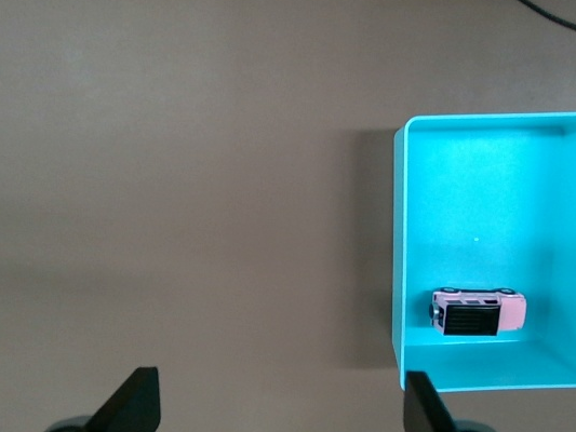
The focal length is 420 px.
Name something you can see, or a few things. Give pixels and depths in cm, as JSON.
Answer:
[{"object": "pink jeep toy", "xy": [479, 312], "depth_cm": 50.7}, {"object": "turquoise bin", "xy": [402, 246], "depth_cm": 46.2}]

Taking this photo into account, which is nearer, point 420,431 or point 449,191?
point 420,431

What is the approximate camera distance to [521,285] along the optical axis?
0.559 metres

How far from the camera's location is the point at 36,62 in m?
0.537

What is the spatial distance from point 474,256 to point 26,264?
0.610m

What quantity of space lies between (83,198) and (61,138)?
0.261ft

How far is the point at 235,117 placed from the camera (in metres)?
0.536

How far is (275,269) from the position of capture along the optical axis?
1.866ft

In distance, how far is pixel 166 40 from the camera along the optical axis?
1.721 feet

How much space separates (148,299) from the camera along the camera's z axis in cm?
58.4

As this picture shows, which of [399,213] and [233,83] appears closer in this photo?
[399,213]

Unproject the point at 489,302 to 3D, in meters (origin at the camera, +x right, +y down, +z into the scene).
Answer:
(0.256, 0.111, 0.514)

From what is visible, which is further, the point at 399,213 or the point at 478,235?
the point at 478,235

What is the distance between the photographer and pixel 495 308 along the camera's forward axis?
0.503 m

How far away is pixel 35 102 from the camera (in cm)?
54.5

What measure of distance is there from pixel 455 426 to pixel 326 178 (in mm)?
445

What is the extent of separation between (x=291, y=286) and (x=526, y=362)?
1.073 feet

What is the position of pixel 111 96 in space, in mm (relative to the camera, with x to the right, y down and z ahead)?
(-220, -149, 539)
